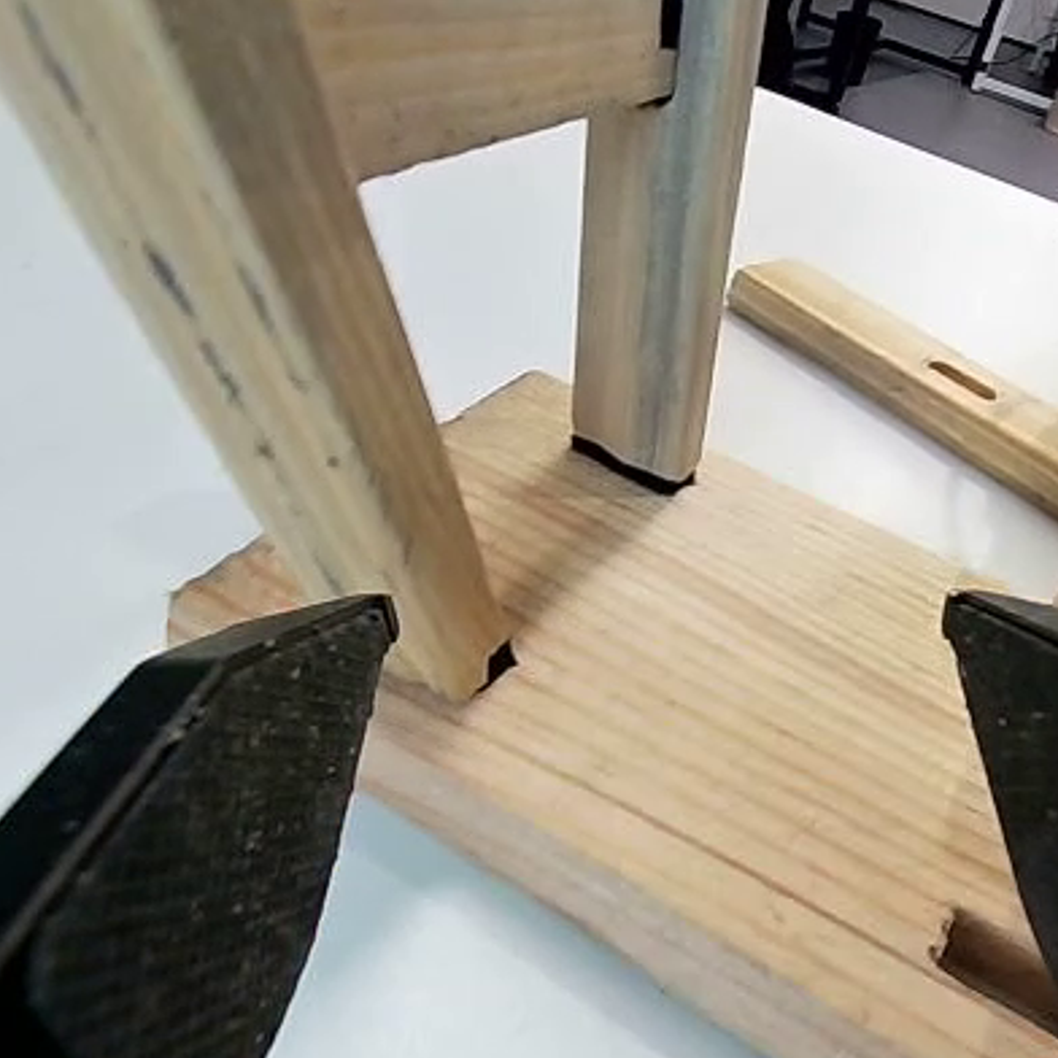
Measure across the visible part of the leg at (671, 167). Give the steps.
Physical size ≈ 3.7 cm
Opposite edges: (587, 158), (737, 175)
Size in pixels = √((737 - 587)² + (175 - 158)²) = 151 px
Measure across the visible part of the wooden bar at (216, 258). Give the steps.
Physical size ≈ 3.6 cm
Opposite edges: (133, 306), (356, 180)
Size in pixels = √((356 - 133)² + (306 - 180)²) = 256 px
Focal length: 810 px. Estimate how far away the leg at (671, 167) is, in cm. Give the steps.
Distance from the camera = focal length × physical size / size in pixels = 810 × 3.7 / 151 = 19.8 cm
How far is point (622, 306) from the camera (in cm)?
21.8
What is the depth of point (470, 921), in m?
0.159
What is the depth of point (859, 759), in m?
0.172
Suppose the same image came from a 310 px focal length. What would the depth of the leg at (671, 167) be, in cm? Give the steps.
Distance from the camera = focal length × physical size / size in pixels = 310 × 3.7 / 151 = 7.6 cm
